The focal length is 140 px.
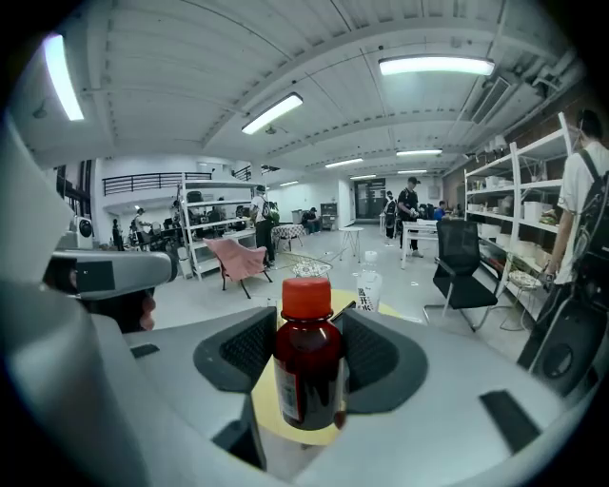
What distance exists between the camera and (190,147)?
243.7cm

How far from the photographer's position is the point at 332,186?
512.6 centimetres

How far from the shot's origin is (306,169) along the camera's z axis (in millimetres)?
5130

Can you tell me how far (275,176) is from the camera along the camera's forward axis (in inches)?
205.72

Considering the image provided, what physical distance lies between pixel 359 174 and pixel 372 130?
2.40 metres

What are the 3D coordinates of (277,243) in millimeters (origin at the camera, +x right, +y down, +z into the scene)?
(-909, 114, 4209)

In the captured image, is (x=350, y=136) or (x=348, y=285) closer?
(x=348, y=285)

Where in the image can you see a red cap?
(307, 299)

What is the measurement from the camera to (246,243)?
3.29 metres

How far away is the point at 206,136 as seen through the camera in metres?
2.35

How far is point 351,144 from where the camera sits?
3.56 metres

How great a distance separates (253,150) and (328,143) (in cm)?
217.1

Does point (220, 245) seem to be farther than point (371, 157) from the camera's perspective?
No

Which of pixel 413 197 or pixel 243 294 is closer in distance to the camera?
pixel 243 294

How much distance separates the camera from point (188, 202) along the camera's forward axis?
228.8 cm

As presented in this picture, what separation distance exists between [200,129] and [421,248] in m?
5.66

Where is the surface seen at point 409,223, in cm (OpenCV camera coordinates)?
(191.3, -30.4, 235.8)

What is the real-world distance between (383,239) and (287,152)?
153.57 inches
